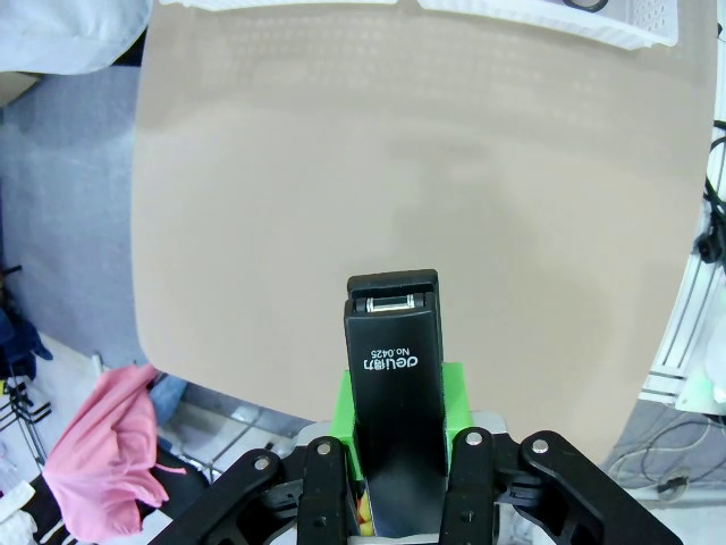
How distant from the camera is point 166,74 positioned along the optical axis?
1.225 feet

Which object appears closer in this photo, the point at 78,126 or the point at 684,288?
the point at 684,288

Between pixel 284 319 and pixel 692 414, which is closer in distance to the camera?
pixel 284 319

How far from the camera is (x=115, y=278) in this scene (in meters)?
1.659

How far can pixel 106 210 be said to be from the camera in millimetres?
1562

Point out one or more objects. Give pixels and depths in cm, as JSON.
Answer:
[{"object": "black stapler", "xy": [396, 397], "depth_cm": 12.0}]

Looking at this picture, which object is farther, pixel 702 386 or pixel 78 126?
pixel 78 126

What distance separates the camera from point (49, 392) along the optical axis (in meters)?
2.135

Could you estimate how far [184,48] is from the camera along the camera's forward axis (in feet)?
1.182

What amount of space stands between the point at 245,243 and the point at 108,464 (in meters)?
1.259

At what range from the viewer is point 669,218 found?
0.304 meters

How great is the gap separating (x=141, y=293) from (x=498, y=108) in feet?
1.472

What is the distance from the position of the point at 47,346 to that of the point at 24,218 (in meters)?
0.805

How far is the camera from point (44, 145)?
5.129 feet

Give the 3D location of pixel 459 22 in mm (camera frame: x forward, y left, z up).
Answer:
(302, -83, 222)

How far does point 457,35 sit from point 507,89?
6.4 centimetres

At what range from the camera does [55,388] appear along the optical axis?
2.102 meters

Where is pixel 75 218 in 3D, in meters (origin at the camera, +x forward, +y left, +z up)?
(1.625, 1.386, 0.288)
